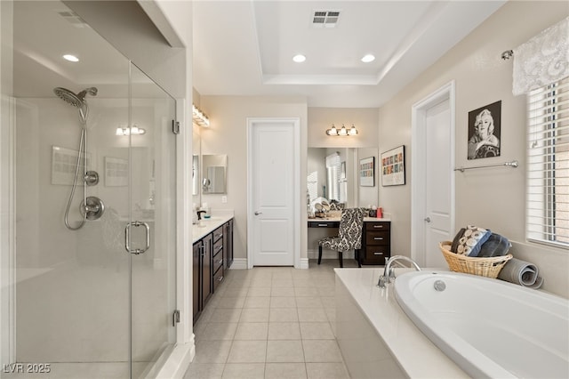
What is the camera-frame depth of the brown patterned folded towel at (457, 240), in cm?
204.1
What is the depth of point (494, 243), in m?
1.822
